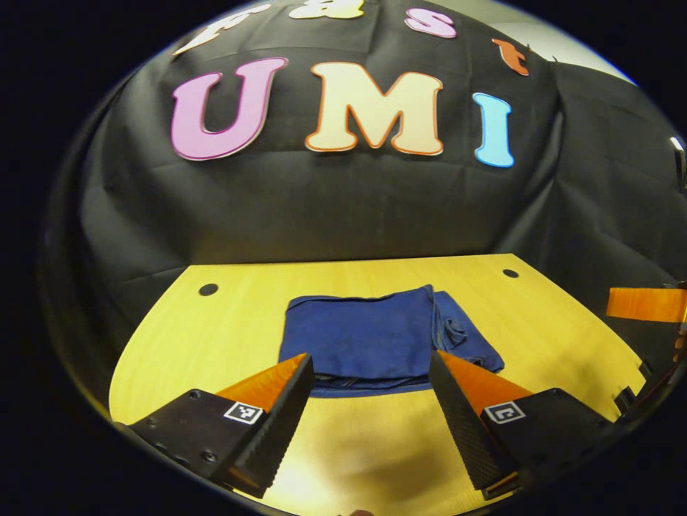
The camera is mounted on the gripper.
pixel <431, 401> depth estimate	23 cm
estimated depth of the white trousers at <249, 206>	not in the image
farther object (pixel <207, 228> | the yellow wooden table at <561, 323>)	pixel <207, 228>
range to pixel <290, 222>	54 cm
